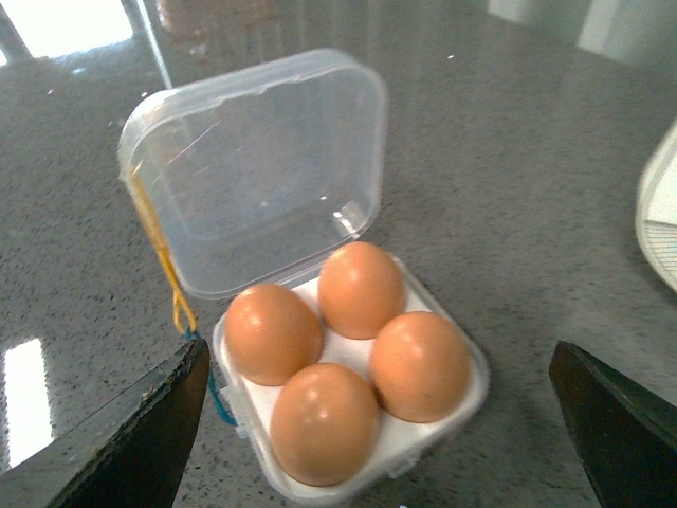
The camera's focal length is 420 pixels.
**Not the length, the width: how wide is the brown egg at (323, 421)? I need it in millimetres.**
~41mm

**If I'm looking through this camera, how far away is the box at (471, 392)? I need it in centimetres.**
~17.4cm

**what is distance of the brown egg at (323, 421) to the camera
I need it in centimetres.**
~14.7cm

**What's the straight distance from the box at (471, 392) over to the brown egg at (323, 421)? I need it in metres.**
~0.066m

